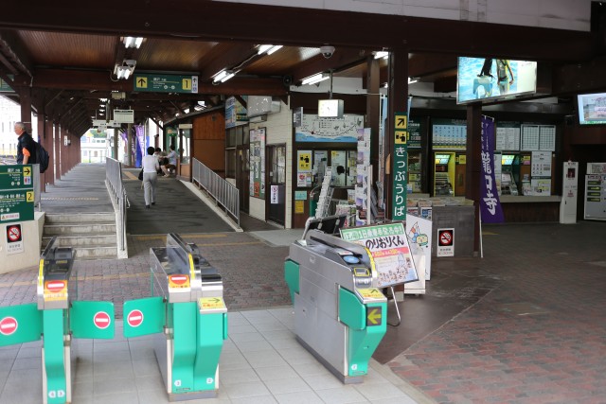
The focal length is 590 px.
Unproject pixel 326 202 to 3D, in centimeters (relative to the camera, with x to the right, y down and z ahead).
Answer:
(44, 0, 1109)

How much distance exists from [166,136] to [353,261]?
27.3 meters

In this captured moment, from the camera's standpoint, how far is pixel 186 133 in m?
24.4

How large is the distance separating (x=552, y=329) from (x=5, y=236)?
766cm

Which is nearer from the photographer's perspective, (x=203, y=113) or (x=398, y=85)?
(x=398, y=85)

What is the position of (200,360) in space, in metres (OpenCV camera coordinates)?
(-0.73, 1.12, 4.18)

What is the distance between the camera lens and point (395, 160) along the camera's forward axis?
24.0 feet

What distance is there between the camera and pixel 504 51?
7.64 meters

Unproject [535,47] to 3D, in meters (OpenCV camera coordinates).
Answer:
(3.08, -2.05, 7.80)

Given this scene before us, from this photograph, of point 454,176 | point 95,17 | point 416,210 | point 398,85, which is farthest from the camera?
point 454,176

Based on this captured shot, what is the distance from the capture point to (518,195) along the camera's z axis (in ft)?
52.2

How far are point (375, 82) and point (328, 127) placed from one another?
466 cm

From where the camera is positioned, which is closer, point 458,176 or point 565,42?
point 565,42

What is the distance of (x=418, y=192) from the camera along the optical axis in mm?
15180

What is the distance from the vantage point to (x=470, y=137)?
1103 centimetres

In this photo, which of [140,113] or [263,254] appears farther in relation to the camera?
[140,113]

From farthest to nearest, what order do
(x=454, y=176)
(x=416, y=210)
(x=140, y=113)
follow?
(x=140, y=113)
(x=454, y=176)
(x=416, y=210)

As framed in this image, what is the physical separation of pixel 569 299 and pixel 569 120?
9.97m

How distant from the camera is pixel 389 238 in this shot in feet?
21.2

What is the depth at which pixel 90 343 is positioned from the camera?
552 centimetres

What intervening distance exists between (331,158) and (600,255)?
6.08m

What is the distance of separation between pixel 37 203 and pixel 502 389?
349 inches

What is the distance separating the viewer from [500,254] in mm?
10859
